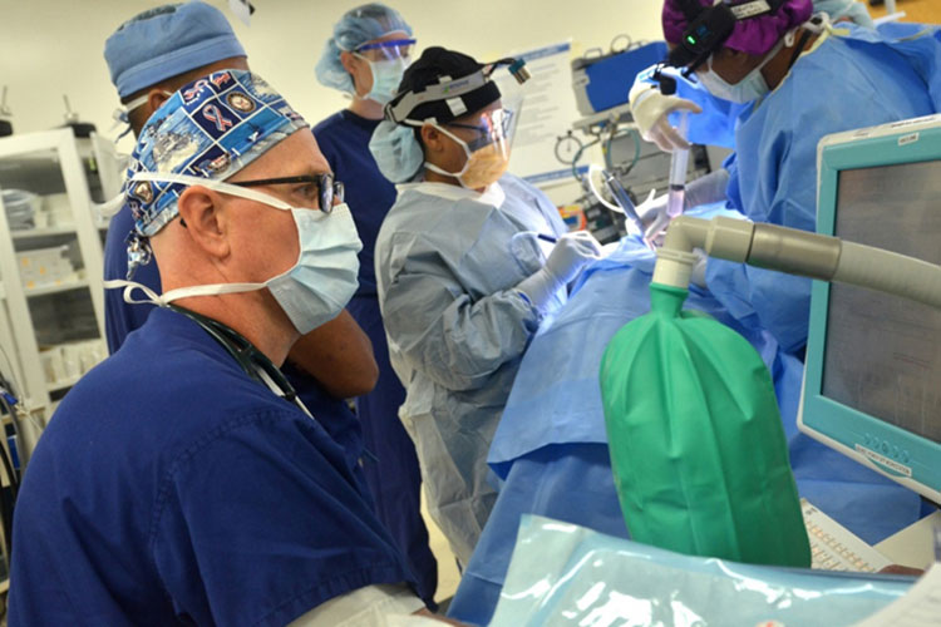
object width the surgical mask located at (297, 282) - 140 millimeters.
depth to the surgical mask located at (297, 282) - 1180 millimeters.
